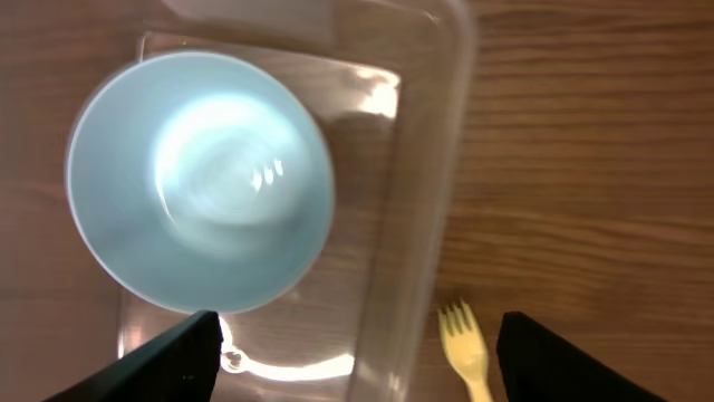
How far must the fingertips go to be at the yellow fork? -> Roughly 169 mm.
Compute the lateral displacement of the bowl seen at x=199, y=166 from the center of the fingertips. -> Roughly 90 mm to the left for the bowl.
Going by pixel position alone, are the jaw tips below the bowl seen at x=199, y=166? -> Yes.
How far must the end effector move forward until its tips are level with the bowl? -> 125 mm ahead.
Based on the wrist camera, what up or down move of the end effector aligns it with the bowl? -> Looks like 2 mm up.
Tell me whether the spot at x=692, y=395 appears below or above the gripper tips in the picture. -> The spot at x=692, y=395 appears below the gripper tips in the picture.
